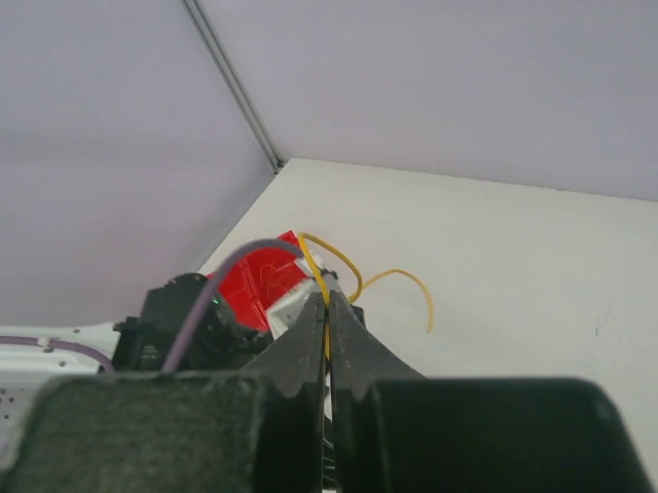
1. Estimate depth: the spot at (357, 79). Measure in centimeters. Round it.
83 cm from the camera.
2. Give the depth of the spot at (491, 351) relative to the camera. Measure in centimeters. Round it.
I'd estimate 62 cm.
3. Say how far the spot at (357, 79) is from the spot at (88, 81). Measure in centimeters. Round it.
Best guess: 52 cm.
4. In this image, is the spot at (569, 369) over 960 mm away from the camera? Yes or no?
no
